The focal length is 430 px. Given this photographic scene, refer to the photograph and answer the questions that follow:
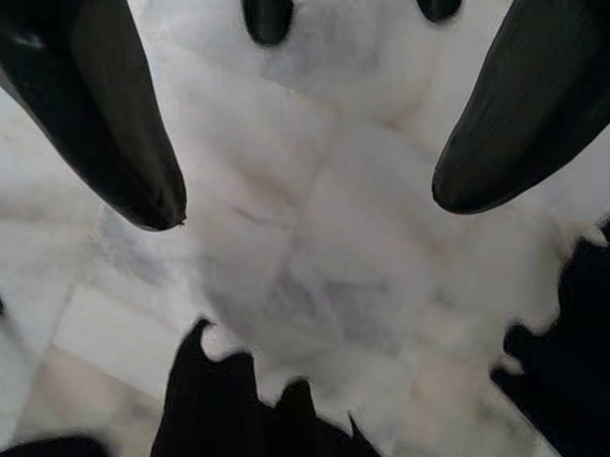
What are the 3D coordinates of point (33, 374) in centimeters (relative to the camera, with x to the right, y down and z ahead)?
(-43.2, 23.4, 66.9)

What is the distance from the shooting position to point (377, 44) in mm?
637

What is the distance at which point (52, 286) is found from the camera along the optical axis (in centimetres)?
64.5

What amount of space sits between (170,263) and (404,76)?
1.520ft

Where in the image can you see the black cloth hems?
(246,415)

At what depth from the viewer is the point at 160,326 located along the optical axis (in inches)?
26.83

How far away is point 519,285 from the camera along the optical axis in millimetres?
796

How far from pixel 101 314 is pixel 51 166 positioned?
0.779 ft

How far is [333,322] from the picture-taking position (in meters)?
0.728

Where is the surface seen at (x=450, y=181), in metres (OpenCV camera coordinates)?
(0.032, -0.010, 0.095)

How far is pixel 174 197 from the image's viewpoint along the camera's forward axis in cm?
9.2

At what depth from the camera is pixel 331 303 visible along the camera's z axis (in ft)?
2.360

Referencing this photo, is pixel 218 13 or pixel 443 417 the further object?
pixel 443 417

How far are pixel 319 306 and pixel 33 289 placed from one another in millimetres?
447

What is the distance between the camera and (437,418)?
2.732 ft

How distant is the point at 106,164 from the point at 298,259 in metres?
0.629
